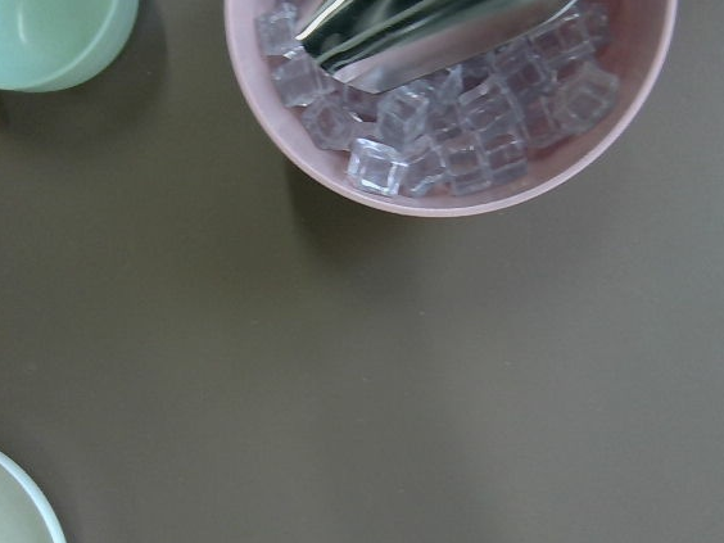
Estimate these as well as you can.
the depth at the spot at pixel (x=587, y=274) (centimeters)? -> around 29.5 centimeters
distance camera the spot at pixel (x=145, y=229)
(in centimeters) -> around 33.6 centimeters
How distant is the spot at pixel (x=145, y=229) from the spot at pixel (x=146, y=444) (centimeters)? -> around 12.2 centimeters
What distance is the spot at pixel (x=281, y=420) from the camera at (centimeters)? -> around 32.1 centimeters
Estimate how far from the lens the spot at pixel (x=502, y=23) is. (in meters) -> around 0.237 meters
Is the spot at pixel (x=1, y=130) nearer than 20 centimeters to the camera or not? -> no
